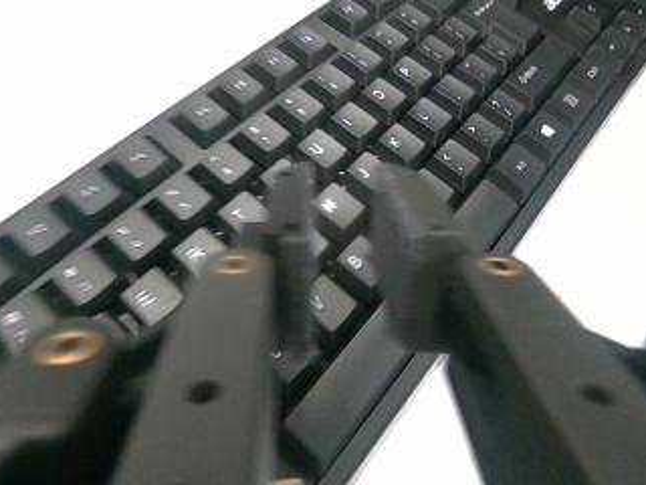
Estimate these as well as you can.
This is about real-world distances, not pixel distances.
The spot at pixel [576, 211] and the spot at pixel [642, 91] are 92 mm apart.
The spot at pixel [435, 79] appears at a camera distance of 183 mm.
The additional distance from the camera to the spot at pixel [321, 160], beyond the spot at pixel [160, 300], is 29 mm.
